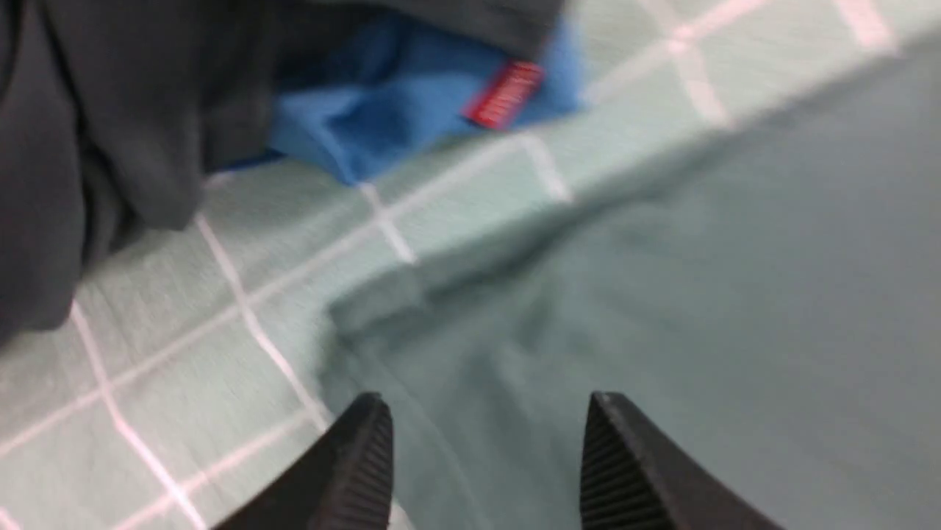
<question>In the real world, how long is the red tag in cm?</question>
<answer>Approx. 2.2 centimetres.</answer>
<question>What's the straight distance from the green fabric at column 723, row 295 over to the red tag at column 498, row 104 in cm?</question>
<answer>Approx. 8.2 centimetres.</answer>
